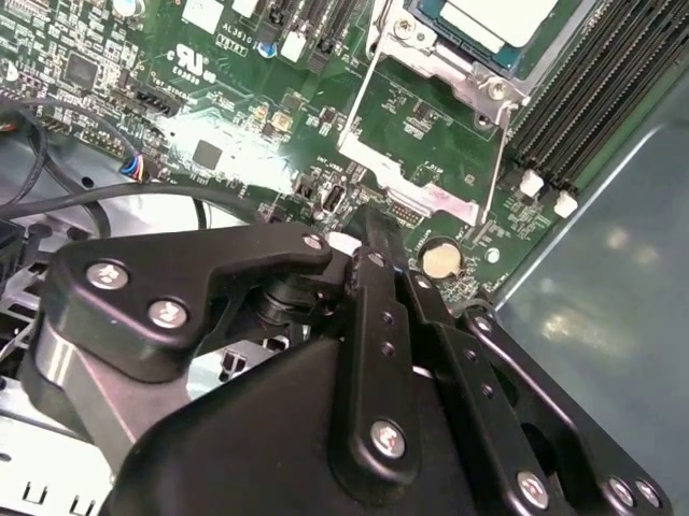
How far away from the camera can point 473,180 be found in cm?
20.3

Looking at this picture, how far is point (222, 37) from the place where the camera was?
172 millimetres

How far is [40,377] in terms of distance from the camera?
0.073 meters

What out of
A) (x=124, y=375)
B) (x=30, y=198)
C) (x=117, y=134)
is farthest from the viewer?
(x=30, y=198)

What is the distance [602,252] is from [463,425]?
0.143 meters

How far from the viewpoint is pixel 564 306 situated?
0.622ft

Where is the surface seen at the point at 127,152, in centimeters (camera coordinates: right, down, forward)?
(-9.8, -4.7, 19.2)

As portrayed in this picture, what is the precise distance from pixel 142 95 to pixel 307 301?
0.127 metres

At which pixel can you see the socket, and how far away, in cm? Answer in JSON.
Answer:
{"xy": [439, 45], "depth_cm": 17.0}

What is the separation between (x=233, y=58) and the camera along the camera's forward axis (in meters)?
0.176

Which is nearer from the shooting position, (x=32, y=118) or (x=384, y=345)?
(x=384, y=345)

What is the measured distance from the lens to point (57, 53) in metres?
0.173

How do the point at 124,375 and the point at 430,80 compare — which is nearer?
the point at 124,375

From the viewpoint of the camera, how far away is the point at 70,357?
6.7cm

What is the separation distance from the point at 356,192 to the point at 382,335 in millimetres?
128

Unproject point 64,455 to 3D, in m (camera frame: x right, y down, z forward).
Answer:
(-0.110, 0.079, 0.166)

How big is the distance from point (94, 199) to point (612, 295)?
0.223 metres

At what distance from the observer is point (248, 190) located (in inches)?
8.00

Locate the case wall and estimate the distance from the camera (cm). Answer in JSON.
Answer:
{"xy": [613, 312], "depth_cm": 16.7}

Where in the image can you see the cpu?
(504,14)
